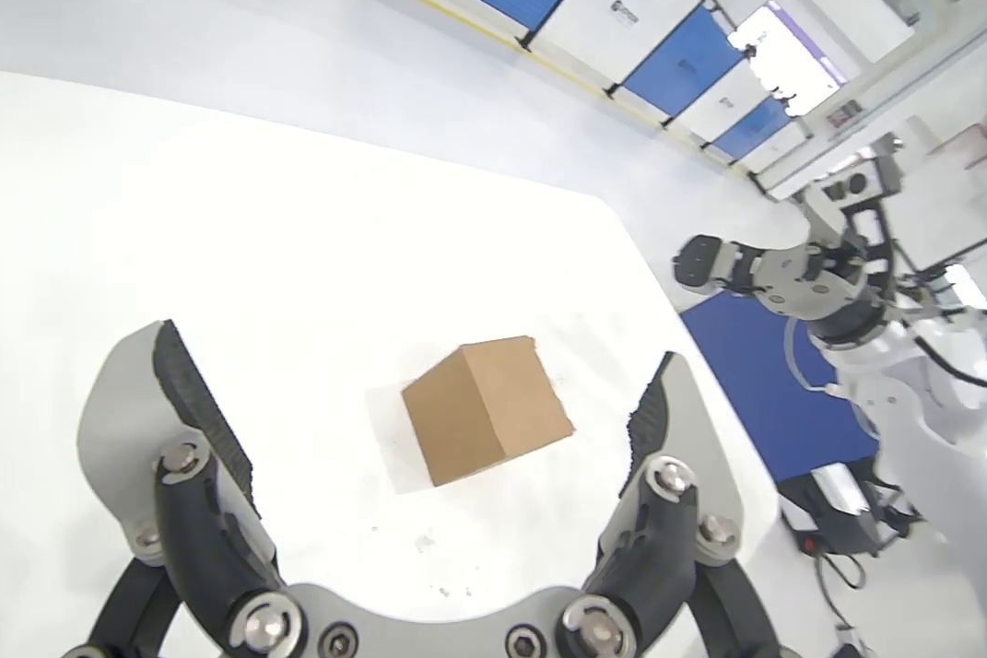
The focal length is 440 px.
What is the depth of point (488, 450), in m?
0.297
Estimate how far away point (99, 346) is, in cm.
25.1
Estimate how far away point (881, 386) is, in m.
0.363
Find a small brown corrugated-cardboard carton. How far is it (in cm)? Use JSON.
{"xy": [485, 406], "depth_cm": 29.6}
